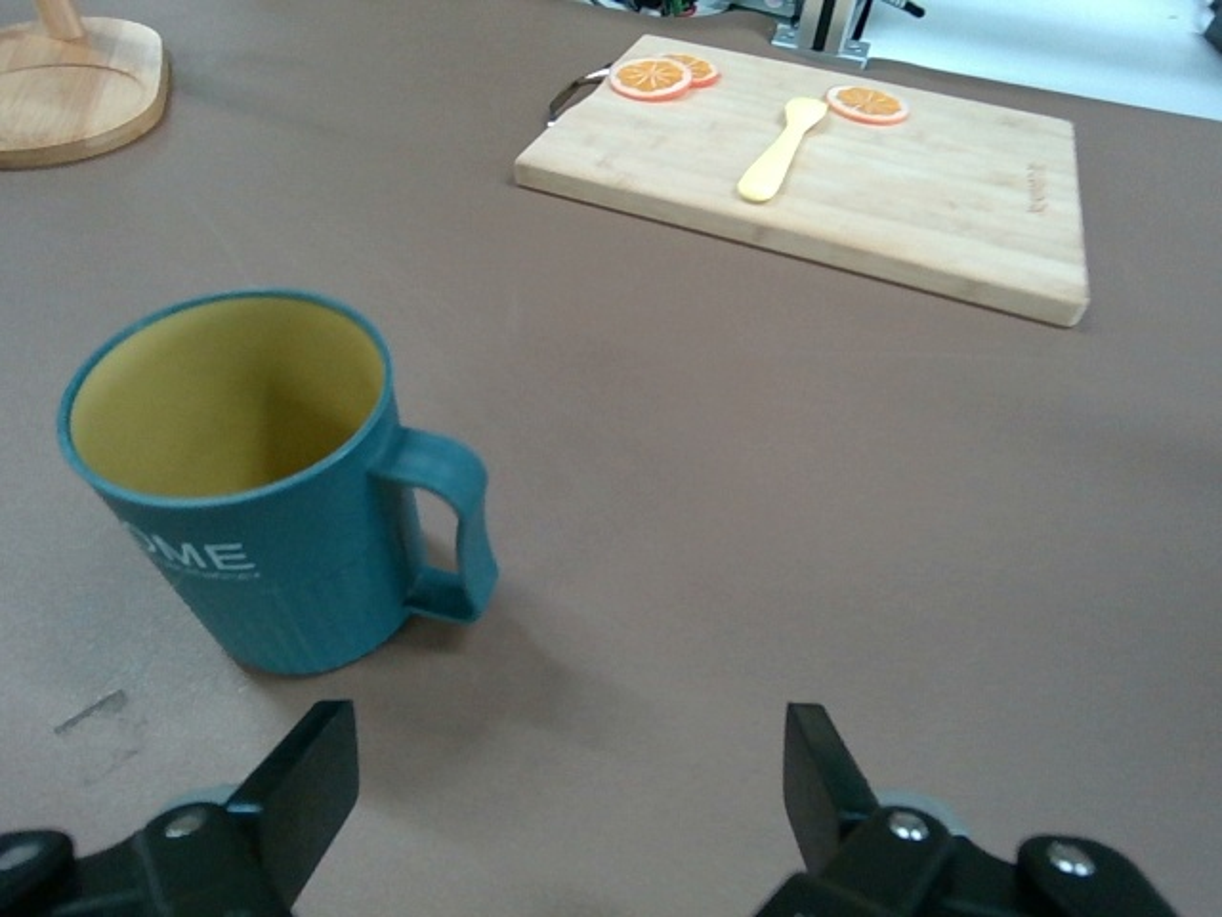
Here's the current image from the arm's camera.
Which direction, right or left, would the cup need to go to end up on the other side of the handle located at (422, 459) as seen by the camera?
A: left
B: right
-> B: right
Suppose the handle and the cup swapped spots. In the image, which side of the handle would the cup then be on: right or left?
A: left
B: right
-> B: right
